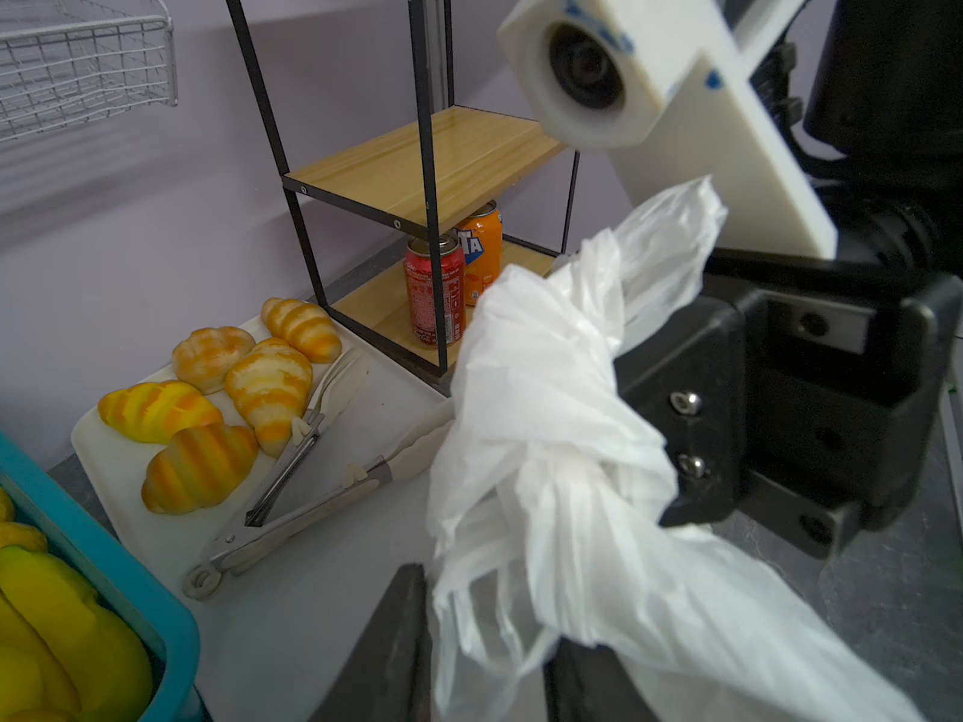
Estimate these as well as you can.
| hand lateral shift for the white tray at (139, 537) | left: 272 mm |
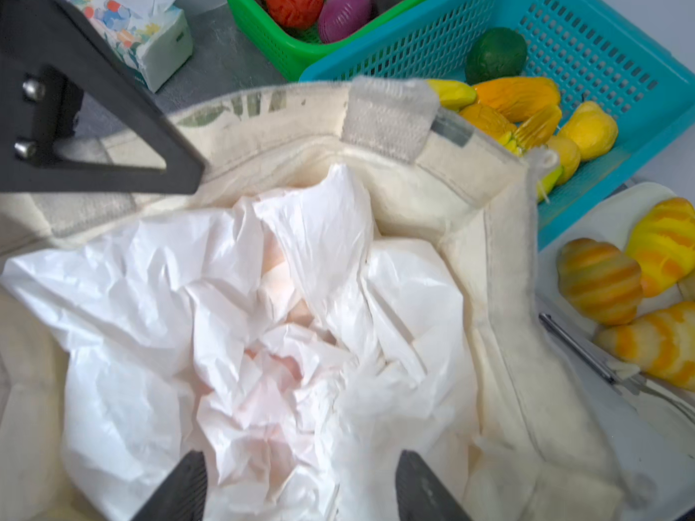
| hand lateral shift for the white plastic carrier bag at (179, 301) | left: 54 mm |
